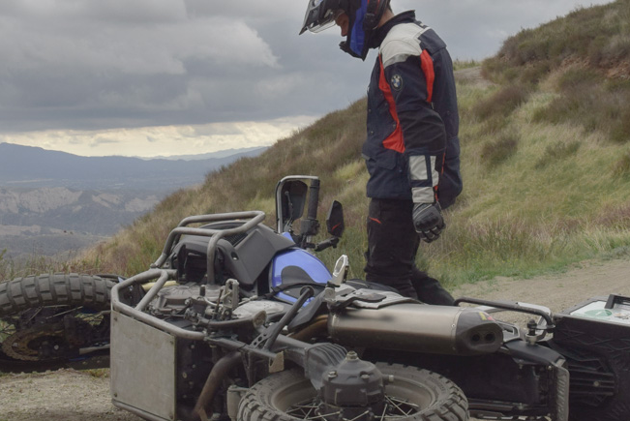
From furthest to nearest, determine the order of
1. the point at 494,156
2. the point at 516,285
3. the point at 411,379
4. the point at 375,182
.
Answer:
the point at 494,156 > the point at 516,285 > the point at 375,182 > the point at 411,379

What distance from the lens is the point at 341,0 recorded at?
461cm

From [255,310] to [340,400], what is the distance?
0.77m

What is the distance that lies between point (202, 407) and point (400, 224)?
5.21ft

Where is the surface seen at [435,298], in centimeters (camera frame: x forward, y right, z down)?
(472, 65, 47)

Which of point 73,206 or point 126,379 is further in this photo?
point 73,206

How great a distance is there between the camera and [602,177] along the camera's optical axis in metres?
16.7

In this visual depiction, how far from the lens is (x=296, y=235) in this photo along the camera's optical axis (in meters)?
4.49

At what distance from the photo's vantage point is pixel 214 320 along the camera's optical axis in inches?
138

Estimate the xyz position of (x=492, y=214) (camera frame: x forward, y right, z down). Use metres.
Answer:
(17.09, 3.47, 0.07)

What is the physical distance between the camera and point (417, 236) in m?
4.64

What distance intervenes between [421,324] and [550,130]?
17492 millimetres

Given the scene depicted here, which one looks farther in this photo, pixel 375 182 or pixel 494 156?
pixel 494 156

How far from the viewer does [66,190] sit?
70452 mm

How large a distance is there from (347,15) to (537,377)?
7.34ft

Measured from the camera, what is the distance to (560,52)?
88.7ft

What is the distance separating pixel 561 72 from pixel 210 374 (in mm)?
24072

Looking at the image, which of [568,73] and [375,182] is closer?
[375,182]

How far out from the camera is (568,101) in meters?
20.7

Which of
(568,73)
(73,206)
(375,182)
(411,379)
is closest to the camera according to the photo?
(411,379)

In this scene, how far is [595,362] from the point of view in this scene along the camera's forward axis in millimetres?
3532

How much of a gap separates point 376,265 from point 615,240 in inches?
261

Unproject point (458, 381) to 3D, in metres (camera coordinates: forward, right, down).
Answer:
(3.57, 0.58, 0.70)
